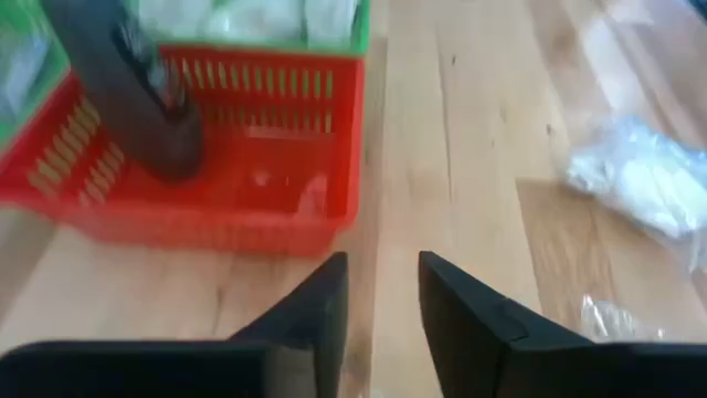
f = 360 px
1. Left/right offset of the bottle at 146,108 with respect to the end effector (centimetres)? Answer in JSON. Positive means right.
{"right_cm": -10.8}
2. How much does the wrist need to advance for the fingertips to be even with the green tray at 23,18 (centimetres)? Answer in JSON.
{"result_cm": 19.5}
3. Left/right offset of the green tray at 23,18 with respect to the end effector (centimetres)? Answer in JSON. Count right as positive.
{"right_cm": -25.6}
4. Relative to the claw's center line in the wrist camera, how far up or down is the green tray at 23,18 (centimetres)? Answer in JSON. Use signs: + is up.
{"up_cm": 9.3}
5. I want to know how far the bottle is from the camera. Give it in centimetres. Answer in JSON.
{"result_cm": 16.6}
